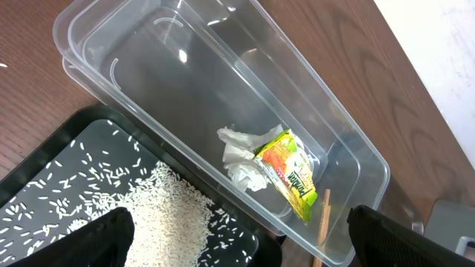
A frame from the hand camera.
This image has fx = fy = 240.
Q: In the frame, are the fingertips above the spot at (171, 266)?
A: yes
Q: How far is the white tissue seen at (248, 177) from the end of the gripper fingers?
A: ~17.0 cm
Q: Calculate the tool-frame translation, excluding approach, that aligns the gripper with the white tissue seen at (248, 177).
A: right 1.0 cm and down 8.7 cm
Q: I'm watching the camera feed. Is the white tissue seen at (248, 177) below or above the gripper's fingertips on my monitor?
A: above
